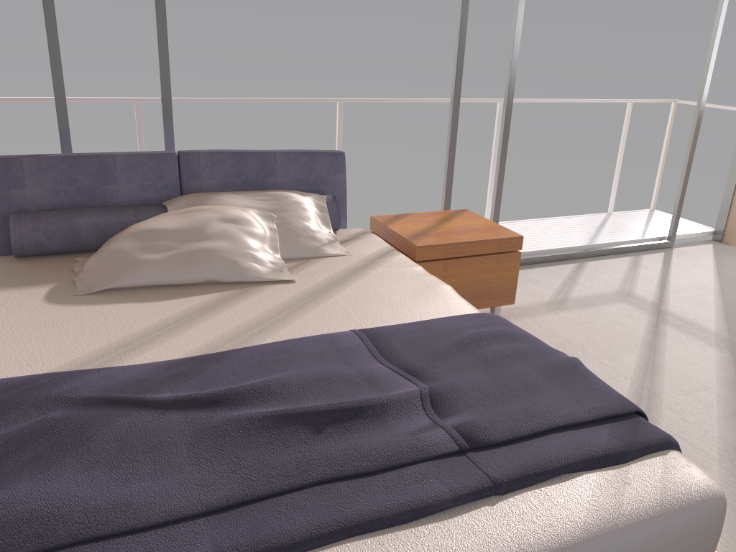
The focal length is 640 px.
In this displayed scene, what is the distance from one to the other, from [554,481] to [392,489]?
38cm

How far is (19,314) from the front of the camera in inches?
85.3

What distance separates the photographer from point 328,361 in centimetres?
190

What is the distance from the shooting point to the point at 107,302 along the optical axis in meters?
2.29

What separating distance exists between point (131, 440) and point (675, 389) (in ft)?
8.31

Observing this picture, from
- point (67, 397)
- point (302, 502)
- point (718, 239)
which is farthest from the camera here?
point (718, 239)

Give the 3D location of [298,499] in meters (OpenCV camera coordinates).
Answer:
(-0.15, 0.47, 1.35)

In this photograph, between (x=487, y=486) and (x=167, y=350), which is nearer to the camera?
(x=487, y=486)

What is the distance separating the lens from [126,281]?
7.78ft

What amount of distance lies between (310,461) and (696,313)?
10.7ft

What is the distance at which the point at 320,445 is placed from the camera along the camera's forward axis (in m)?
1.50

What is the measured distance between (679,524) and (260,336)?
1.29 meters

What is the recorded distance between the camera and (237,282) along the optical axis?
2.50 m

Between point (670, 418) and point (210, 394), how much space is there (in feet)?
6.86

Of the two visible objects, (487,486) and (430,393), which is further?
(430,393)

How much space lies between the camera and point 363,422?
158 centimetres

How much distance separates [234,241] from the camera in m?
2.58

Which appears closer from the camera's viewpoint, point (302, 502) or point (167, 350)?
point (302, 502)

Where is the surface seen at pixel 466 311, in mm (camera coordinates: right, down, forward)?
(363, 132, 2360)

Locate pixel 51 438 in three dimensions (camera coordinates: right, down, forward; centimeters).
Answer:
(-73, 38, 148)

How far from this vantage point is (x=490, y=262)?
10.8 ft

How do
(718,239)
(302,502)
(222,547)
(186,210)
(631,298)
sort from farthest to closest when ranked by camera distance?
(718,239), (631,298), (186,210), (302,502), (222,547)

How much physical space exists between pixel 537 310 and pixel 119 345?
8.44 feet
